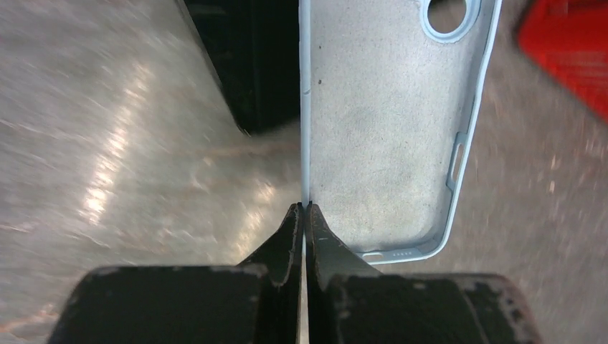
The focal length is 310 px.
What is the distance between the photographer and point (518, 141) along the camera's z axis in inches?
10.36

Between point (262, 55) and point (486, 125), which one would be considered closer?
point (262, 55)

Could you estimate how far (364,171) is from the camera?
0.146m

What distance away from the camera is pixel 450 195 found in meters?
0.157

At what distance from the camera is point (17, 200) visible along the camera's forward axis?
6.38 inches

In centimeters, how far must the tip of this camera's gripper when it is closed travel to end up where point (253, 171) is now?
6.2

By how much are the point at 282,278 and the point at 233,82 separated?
0.428 ft

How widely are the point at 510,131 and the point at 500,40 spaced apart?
0.075m

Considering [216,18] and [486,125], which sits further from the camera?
[486,125]

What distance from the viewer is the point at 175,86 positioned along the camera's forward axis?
0.557ft

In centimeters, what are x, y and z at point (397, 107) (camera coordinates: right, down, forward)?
(3.9, -2.9, 13.8)

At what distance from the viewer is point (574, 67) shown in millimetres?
213

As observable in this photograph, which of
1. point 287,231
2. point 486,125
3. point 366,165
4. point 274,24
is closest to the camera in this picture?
point 287,231

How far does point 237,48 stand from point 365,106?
0.079 m

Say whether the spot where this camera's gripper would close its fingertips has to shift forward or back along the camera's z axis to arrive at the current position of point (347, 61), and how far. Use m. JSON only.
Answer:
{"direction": "back", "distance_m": 0.022}

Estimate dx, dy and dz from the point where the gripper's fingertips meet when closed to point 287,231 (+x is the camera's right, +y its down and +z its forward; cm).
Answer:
(-0.5, 0.2, -4.3)

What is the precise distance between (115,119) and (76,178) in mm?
39

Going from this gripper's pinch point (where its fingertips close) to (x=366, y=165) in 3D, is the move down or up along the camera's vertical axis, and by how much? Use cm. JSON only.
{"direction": "up", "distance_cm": 2.2}

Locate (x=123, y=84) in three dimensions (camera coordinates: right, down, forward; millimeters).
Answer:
(-98, -47, 162)

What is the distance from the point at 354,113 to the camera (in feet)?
0.444

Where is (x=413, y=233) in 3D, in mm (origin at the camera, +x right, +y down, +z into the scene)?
(55, 32, 164)

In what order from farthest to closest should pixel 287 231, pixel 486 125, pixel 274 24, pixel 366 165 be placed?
1. pixel 486 125
2. pixel 274 24
3. pixel 366 165
4. pixel 287 231

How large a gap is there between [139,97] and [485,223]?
11.38 inches

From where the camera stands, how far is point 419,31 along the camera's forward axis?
12.8 cm

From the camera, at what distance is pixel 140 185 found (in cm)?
17.9

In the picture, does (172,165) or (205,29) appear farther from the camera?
(172,165)

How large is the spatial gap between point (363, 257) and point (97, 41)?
174 millimetres
